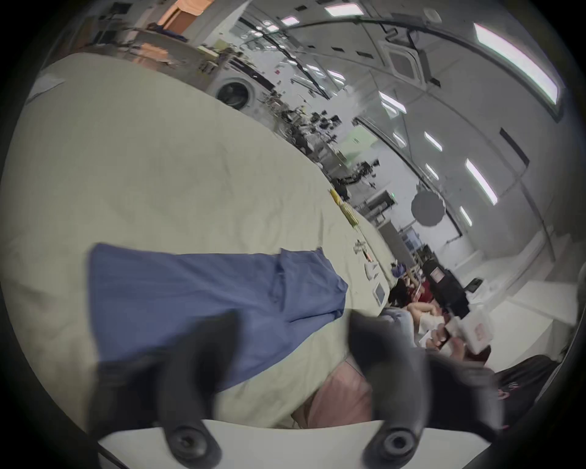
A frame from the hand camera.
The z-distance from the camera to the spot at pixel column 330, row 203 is 94.5 cm.
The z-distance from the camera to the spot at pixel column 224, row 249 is 25.8 cm.
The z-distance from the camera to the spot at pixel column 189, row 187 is 26.0 cm.
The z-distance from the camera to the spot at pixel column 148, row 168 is 20.3 cm.
